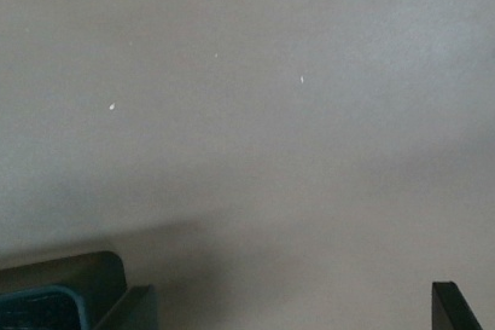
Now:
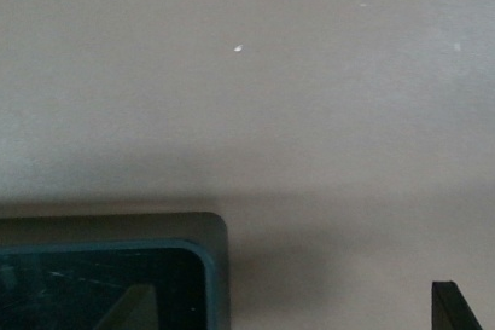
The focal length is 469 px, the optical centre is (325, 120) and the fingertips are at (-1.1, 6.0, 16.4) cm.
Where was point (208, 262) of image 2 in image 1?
[80, 300]
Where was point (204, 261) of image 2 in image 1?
[78, 304]
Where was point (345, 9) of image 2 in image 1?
[201, 60]
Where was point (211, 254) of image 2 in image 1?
[84, 293]
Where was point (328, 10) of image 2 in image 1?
[187, 63]
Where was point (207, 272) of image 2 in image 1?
[81, 315]
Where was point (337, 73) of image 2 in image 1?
[201, 116]
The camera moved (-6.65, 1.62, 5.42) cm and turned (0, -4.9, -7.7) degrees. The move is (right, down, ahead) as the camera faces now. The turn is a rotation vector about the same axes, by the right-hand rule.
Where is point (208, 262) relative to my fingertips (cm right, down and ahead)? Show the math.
In image 1: (80, 300)
Lens distortion: small
Corrected for the turn = (80, 300) rotated by (0, 4.9, 7.7) degrees = (108, 262)
Shift in x = 108 - 208 = -100 px
Pixels from centre = 108 - 325 = -217 px
Depth = (focal length × move right - pixels from centre × move ahead) / shift = (469 × (-6.65) - (-217) × 5.42) / (-100) = (-3118.85 - (-1176.14)) / (-100) = -1942.71 / (-100) = 19.4 cm
Right of the camera = (x - centre x) × depth / focal length = (208 - 325) × 19.4 / 469 = -4.8 cm
Down from the camera = (y - centre y) × depth / focal length = (262 - 120) × 19.4 / 469 = 5.9 cm
From the fingertips = (right, down, depth) - fingertips = (-4.8, 5.9, 19.4) - (-1.1, 6.0, 16.4) = (-3.7, -0.1, 3.0) cm
Would closing now pinch that exact spot? no
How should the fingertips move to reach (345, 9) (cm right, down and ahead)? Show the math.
In image 1: (201, 60)
Lens distortion: small
Corrected for the turn = (201, 60) rotated by (0, 4.9, 7.7) degrees = (252, 48)
Shift in x = 252 - 345 = -93 px
Pixels from centre = 252 - 325 = -73 px
Depth = (focal length × move right - pixels from centre × move ahead) / shift = (469 × (-6.65) - (-73) × 5.42) / (-93) = (-3118.85 - (-395.66)) / (-93) = -2723.19 / (-93) = 29.3 cm
Right of the camera = (x - centre x) × depth / focal length = (345 - 325) × 29.3 / 469 = 1.2 cm
Down from the camera = (y - centre y) × depth / focal length = (9 - 120) × 29.3 / 469 = -6.9 cm
From the fingertips = (right, down, depth) - fingertips = (1.2, -6.9, 29.3) - (-1.1, 6.0, 16.4) = (2.3, -12.9, 12.9) cm
Would closing now pinch that exact spot? no
